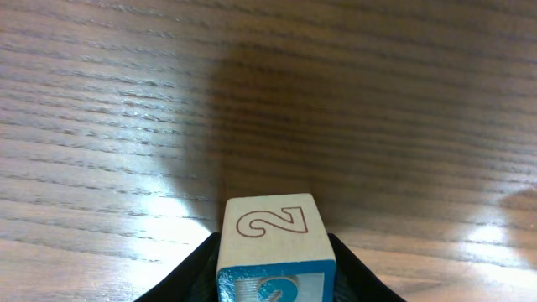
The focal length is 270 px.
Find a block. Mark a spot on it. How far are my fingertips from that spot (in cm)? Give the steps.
Where the fingertips would meet: pixel (268, 247), depth ≈ 9.5 cm
Block: pixel (277, 258), depth ≈ 7.3 cm
Ahead = object depth - fingertip depth = 7.3 - 9.5 = -2.2 cm
Right of the fingertips ≈ 0.3 cm
Down from the fingertips ≈ -0.5 cm
Distance = sqrt(ahead^2 + right^2 + down^2) = sqrt((-2.2)^2 + 0.3^2 + (-0.5)^2) = 2.3 cm
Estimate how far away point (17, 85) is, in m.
0.073
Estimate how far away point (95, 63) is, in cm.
7.2
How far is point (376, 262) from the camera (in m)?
0.108
